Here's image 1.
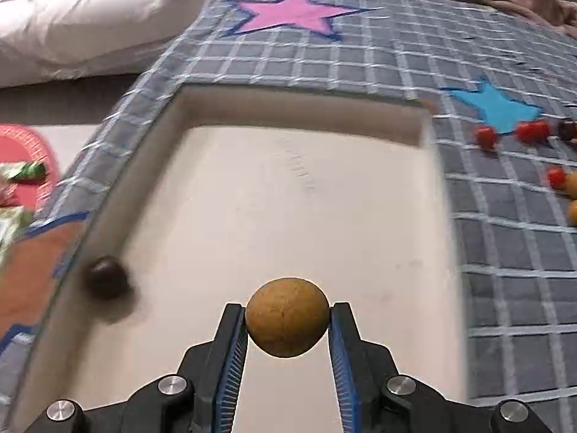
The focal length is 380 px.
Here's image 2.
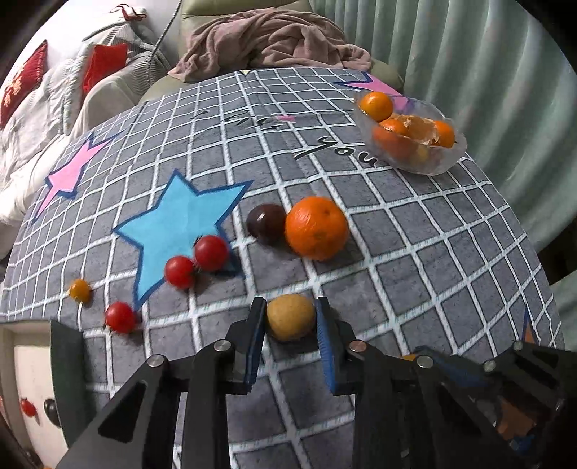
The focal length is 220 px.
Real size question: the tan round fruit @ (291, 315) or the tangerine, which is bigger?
the tangerine
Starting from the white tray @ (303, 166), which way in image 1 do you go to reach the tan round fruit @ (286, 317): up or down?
down
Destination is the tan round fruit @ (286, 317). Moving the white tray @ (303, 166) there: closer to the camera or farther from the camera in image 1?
closer
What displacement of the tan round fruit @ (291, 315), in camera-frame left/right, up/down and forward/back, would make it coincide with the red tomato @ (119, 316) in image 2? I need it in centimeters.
10.9 centimetres left, 1.2 centimetres down, 0.2 centimetres forward
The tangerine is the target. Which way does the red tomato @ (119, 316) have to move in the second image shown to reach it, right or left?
right
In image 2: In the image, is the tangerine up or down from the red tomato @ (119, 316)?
up
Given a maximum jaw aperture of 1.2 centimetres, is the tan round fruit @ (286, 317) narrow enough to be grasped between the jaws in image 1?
no
